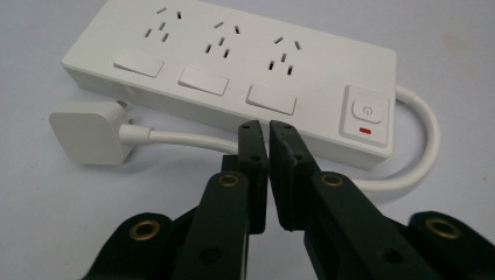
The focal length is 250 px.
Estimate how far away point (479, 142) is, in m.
0.182
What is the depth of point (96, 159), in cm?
15.0
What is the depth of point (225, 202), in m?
0.065
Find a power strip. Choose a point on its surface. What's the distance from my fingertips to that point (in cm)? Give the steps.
Where the fingertips would meet: pixel (269, 156), depth ~ 11.4 cm
Power strip: pixel (234, 70), depth ~ 16.6 cm
Forward = object depth - fingertip depth = 16.6 - 11.4 = 5.2 cm
Right of the fingertips ~ -1.8 cm
Down from the fingertips ~ -5.3 cm
Straight-line distance = sqrt(forward**2 + right**2 + down**2) = sqrt(5.2**2 + (-1.8)**2 + (-5.3)**2) = 7.6 cm
